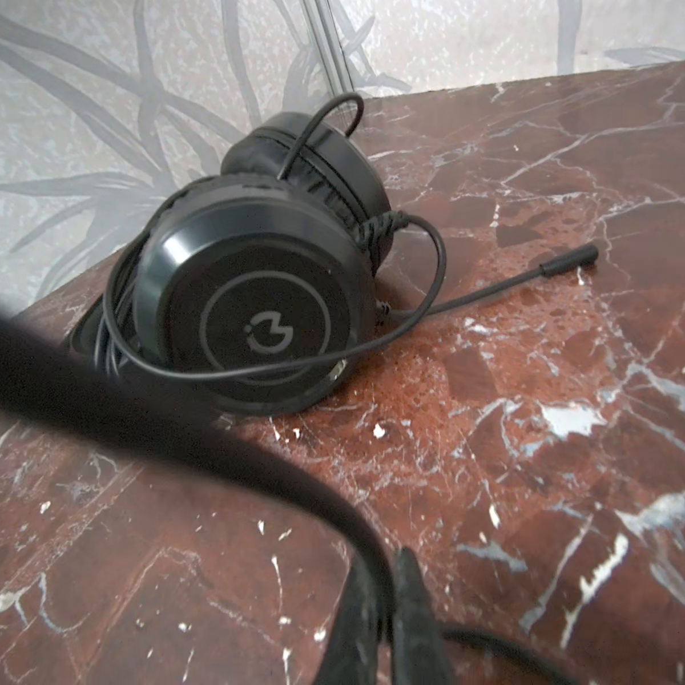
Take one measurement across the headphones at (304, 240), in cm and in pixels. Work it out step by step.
Physical size ~ 12.1 cm
Endpoints: (250, 133), (361, 353)
Size in pixels = sqrt((361 - 250)**2 + (353 - 133)**2) = 246 px
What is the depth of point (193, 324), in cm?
14.6
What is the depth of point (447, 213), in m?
0.288
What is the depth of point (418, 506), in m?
0.145
